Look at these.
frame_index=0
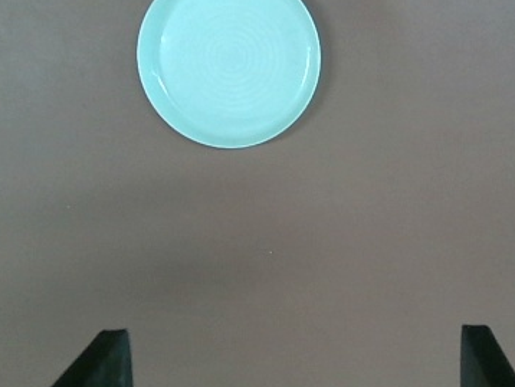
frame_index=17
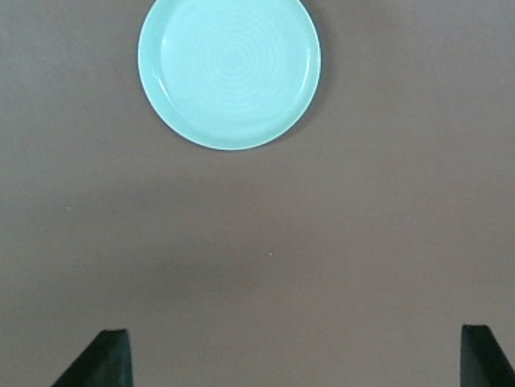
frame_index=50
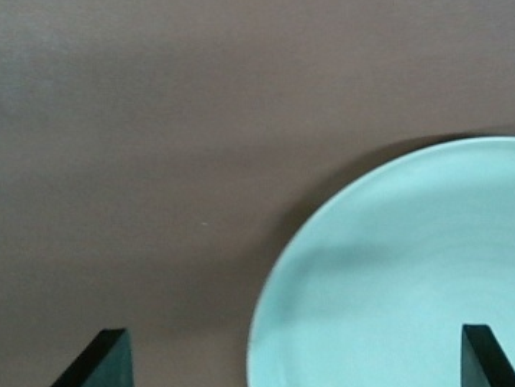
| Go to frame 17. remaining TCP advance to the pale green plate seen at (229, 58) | 16.6 in. |
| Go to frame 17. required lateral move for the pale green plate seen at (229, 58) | Left. |
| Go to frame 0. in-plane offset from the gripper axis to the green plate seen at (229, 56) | Left: 3.9 in and up: 3.9 in. |
